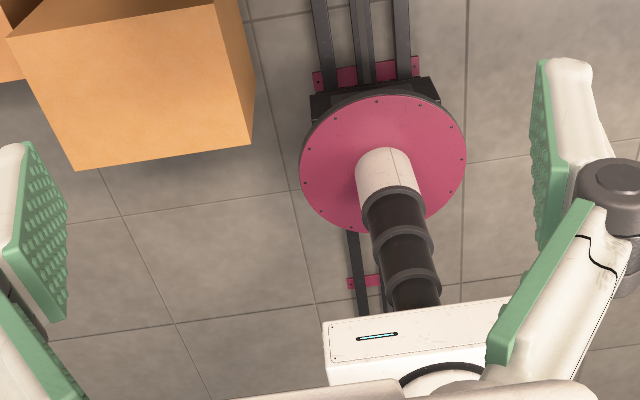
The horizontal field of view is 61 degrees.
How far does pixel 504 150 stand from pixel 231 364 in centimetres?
151.7

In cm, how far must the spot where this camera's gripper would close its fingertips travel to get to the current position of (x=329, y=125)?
128.5

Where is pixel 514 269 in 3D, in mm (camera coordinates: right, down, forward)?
(783, 280, 2194)

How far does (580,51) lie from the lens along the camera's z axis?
5.320 feet

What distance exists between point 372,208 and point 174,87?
547 mm

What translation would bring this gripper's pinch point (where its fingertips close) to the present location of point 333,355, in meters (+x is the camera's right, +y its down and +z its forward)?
(0.032, 0.276, 0.747)

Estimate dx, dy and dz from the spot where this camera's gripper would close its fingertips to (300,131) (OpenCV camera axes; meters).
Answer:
(-0.053, -0.200, 1.581)

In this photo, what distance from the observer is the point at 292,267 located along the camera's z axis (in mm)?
2115

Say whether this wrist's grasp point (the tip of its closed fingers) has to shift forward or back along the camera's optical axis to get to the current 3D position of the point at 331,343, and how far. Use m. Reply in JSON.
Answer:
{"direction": "forward", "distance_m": 0.766}

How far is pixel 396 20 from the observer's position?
1.49m

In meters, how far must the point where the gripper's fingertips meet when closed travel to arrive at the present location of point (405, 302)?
0.99

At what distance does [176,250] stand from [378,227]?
1.01 metres

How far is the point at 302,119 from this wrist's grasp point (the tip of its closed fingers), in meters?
1.57

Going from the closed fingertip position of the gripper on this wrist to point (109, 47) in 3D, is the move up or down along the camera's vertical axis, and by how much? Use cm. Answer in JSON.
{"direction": "up", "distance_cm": 30.9}

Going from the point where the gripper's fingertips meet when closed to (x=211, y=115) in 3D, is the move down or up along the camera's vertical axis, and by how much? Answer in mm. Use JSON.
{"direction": "up", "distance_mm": 181}

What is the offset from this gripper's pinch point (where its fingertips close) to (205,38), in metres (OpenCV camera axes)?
(-0.236, -0.329, 1.014)

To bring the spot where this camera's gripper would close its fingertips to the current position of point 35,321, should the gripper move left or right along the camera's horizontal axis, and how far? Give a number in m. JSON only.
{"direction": "left", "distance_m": 0.054}

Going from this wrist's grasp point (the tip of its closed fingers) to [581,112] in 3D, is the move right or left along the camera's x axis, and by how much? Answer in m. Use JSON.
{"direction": "right", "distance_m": 0.069}

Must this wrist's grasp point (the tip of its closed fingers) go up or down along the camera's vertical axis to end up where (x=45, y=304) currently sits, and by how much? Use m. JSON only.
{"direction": "down", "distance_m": 0.042}

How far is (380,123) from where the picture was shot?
1.44 meters
